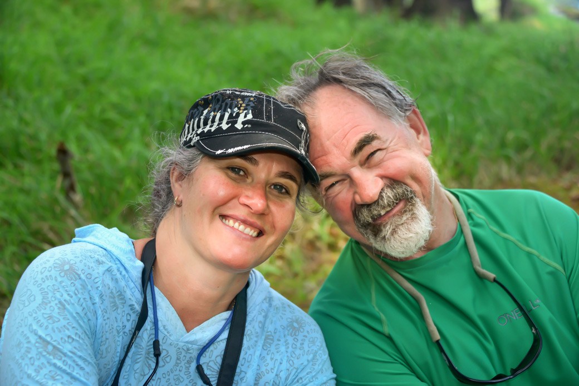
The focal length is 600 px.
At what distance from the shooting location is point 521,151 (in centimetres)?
546

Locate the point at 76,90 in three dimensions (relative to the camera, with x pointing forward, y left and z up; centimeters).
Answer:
(535, 190, 91)

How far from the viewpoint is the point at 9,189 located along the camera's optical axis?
417cm

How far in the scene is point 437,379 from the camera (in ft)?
8.13

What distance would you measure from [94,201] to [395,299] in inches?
97.6

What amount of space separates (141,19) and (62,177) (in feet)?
11.6

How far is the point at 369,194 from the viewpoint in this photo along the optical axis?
2.46m

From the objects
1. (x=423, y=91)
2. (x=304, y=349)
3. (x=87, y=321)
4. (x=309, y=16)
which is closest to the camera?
(x=87, y=321)

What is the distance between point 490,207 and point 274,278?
74.0 inches

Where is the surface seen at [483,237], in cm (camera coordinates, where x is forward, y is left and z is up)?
(272, -88, -20)

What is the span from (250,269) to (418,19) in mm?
7934

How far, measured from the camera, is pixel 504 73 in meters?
6.66

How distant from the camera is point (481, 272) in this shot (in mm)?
2602

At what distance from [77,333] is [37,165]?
2.92 meters

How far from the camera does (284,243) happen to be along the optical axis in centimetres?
455

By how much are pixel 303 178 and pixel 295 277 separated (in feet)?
6.86

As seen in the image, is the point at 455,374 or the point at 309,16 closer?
the point at 455,374

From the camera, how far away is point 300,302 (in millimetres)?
4113

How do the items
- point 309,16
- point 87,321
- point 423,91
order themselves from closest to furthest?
point 87,321 < point 423,91 < point 309,16

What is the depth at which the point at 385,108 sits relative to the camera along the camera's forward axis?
2654 millimetres

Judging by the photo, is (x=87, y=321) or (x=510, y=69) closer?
(x=87, y=321)

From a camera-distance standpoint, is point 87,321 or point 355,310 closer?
point 87,321

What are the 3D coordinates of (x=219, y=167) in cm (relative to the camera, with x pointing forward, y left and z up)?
(220, 26, 10)
